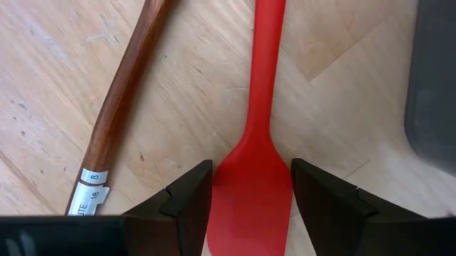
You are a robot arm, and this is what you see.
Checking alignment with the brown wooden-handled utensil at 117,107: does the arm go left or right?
Left!
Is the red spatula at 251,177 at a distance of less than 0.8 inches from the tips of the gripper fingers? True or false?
true
